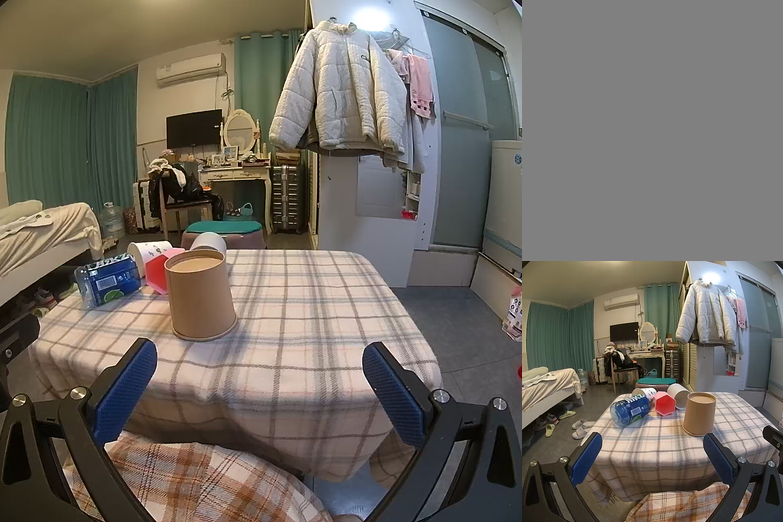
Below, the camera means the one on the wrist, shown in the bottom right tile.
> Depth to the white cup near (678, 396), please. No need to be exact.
~40 cm
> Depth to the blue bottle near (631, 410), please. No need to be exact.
~32 cm
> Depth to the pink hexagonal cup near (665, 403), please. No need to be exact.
~37 cm
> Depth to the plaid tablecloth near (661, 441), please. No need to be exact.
~27 cm
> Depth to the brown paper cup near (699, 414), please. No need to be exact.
~26 cm
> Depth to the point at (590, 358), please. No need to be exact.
~306 cm
